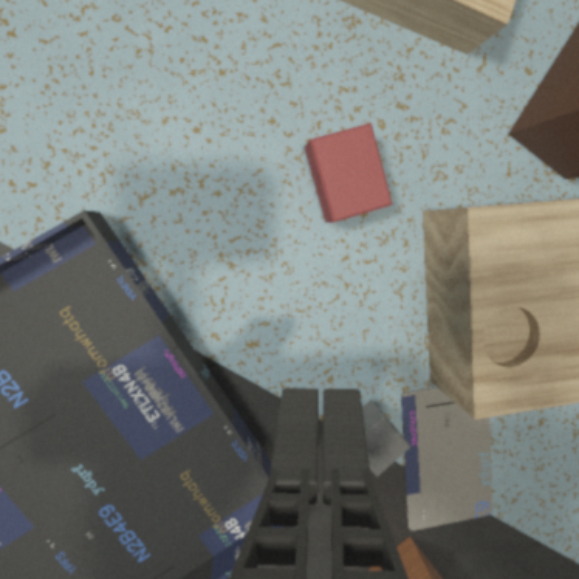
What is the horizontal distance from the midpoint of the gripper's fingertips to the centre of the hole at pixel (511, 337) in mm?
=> 99 mm.
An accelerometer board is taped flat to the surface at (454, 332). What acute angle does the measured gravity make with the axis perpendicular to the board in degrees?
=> 90°.
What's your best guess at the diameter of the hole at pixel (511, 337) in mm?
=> 29 mm.
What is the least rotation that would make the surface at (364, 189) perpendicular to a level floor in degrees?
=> 90°.
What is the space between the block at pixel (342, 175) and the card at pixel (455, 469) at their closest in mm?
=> 106 mm.
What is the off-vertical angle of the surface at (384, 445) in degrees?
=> 90°.
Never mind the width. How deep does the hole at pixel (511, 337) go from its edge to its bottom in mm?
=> 7 mm.
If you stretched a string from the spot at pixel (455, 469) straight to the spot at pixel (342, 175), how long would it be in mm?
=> 186 mm.
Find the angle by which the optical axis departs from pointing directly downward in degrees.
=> 11°.
